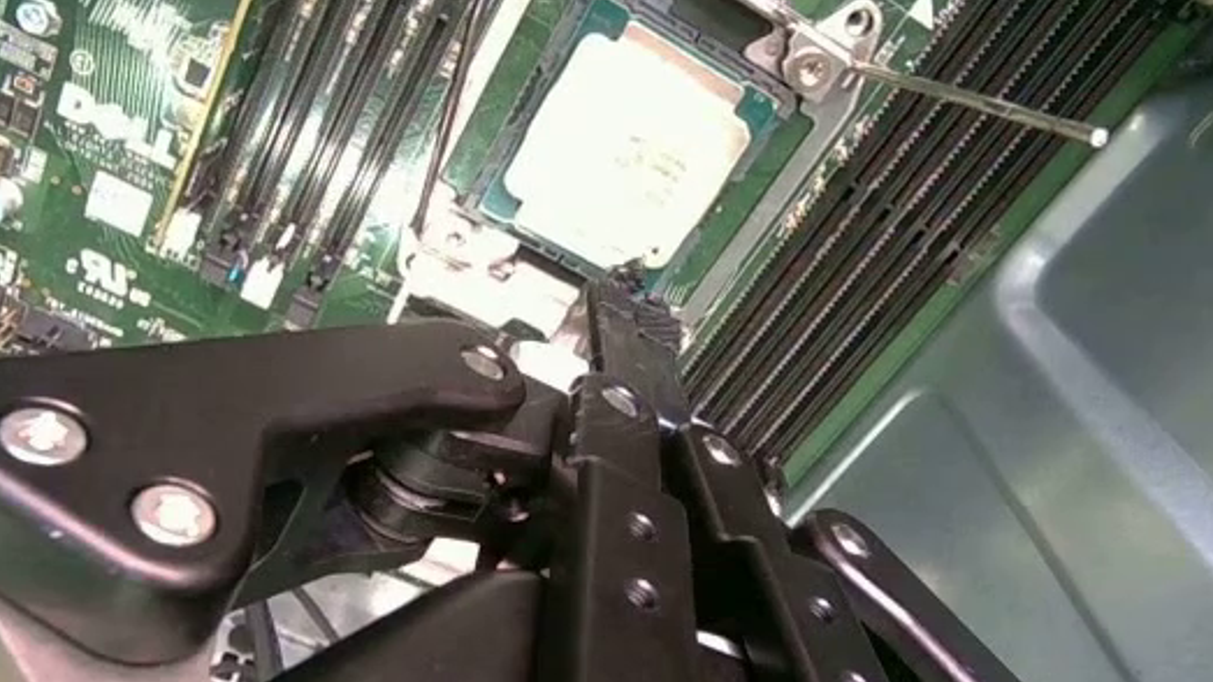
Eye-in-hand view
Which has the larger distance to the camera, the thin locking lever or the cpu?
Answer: Between the thin locking lever and the cpu, the more distant from the lens is the cpu.
